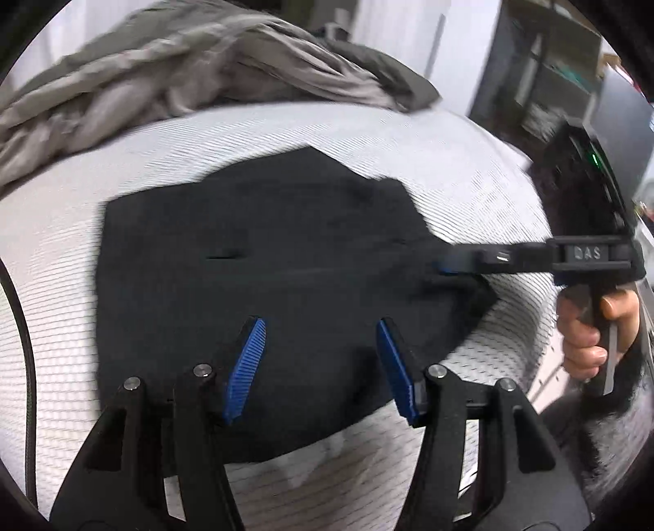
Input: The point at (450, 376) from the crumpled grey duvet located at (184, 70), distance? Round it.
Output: 66 cm.
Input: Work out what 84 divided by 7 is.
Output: 84 divided by 7 is 12.
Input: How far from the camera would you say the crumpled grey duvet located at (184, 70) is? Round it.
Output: 38 cm.
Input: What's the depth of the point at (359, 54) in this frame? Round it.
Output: 65 cm.
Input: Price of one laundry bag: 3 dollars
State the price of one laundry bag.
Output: One laundry bag costs 3 dollars.
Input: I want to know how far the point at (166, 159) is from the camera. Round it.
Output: 35 cm.
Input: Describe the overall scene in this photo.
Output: A piece of black fabric lies spread out on a white, textured bed or cushioned surface, with a rumpled grey cover behind it. Two black gripper jaws with blue pads reach in from the bottom. On the right, a hand holds another black gripper device, with a cluttered room in the background.
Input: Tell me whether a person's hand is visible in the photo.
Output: Yes, on the right side.
